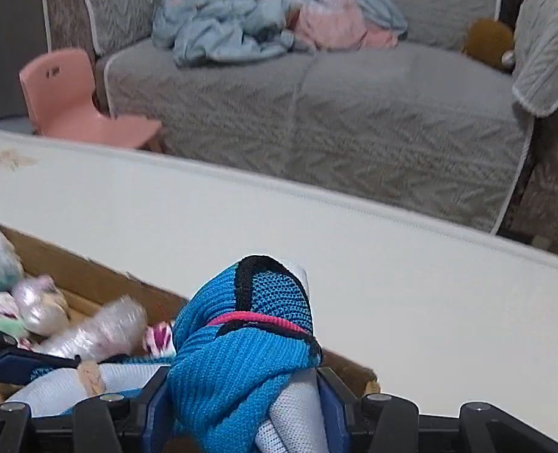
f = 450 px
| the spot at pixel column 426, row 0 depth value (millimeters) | 1337 |
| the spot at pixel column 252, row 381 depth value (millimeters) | 115 |
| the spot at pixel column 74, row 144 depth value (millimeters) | 541 |
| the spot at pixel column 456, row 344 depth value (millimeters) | 288 |
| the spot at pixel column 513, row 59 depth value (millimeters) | 1157 |
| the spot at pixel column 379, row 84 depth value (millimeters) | 1044 |
